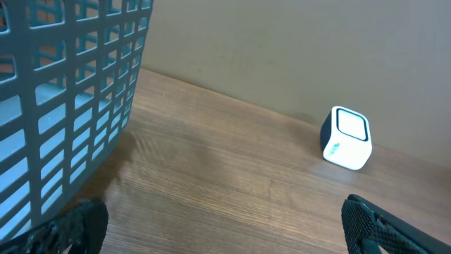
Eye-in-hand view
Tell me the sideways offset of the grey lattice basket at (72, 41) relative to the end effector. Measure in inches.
Left: 3.9 in.
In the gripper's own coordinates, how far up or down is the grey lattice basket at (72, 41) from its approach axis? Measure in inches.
Up: 2.3 in.
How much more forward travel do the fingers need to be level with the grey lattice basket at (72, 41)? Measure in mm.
About 86 mm.
